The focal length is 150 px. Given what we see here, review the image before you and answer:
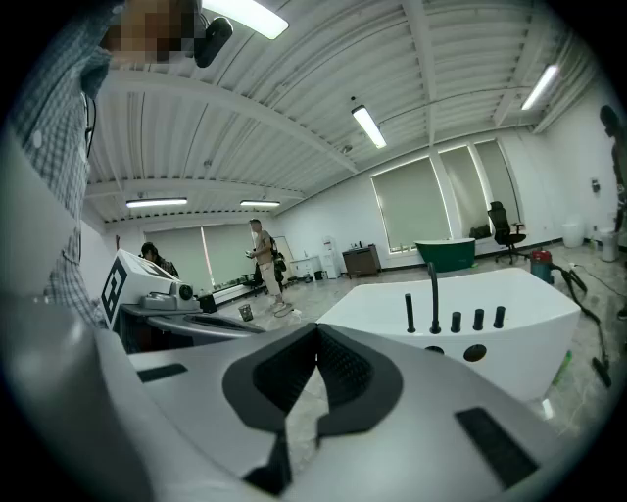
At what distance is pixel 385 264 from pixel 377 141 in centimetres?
291.9

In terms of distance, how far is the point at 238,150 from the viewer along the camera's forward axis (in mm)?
2008

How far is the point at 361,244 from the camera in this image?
406.2 centimetres

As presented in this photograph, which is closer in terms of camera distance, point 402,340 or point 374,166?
point 402,340

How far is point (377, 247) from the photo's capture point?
3829mm

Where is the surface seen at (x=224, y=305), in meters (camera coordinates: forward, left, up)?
(3.885, 2.782, -1.730)

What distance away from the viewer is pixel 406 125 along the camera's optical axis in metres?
2.077

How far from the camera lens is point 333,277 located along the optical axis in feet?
14.728

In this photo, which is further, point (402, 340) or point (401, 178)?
point (401, 178)

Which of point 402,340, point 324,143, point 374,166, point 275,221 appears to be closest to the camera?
point 402,340

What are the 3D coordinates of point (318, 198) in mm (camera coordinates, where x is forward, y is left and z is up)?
(4547, -73, 1588)

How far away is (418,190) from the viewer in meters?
3.051

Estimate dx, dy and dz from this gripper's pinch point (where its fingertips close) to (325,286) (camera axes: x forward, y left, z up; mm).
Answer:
(3697, -248, -960)

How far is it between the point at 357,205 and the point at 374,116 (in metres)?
2.319

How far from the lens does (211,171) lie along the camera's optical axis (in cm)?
223.6

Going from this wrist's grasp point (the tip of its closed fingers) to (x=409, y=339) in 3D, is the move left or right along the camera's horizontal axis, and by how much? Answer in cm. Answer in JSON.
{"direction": "right", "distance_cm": 44.3}

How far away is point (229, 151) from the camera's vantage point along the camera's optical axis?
1947mm

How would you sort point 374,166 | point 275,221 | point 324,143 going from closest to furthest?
point 324,143 < point 374,166 < point 275,221

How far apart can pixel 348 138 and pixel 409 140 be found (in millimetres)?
1617

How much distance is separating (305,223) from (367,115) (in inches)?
149.26

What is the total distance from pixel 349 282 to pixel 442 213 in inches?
113.24

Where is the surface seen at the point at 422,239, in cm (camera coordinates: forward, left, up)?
(319.9, -263.6, 21.6)

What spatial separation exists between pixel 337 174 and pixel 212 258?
4.633m

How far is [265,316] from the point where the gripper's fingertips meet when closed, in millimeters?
3008

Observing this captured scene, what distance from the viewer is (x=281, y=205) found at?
5305 mm

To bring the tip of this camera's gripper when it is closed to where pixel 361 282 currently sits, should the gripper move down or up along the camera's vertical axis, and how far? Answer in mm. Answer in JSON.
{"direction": "down", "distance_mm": 771}
